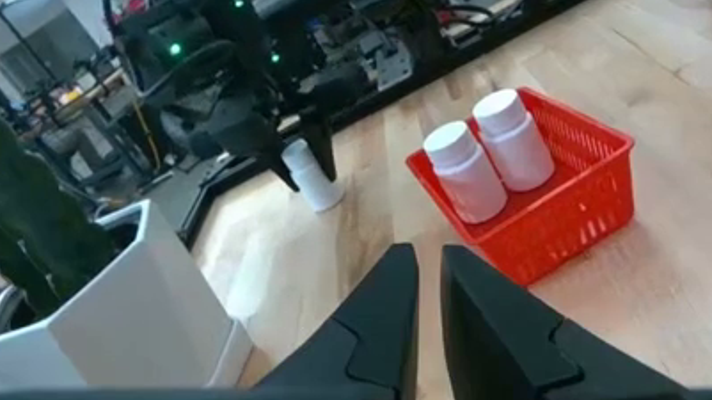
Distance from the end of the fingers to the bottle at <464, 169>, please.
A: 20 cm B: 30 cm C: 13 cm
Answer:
B: 30 cm
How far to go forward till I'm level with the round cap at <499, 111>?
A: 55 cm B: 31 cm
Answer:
B: 31 cm
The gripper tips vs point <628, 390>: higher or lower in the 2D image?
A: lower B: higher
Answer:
B: higher
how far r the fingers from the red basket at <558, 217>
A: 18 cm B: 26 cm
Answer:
B: 26 cm
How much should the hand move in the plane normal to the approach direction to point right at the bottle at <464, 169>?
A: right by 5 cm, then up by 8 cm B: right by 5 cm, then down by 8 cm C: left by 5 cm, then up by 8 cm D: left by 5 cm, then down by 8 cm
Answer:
B: right by 5 cm, then down by 8 cm
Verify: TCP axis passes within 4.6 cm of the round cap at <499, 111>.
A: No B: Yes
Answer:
A: No
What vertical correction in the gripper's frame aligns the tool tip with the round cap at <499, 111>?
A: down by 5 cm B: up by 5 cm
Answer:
A: down by 5 cm
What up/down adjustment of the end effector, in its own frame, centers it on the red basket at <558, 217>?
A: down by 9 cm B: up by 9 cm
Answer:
A: down by 9 cm
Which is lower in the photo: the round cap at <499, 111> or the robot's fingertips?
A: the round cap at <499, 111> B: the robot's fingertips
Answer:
B: the robot's fingertips
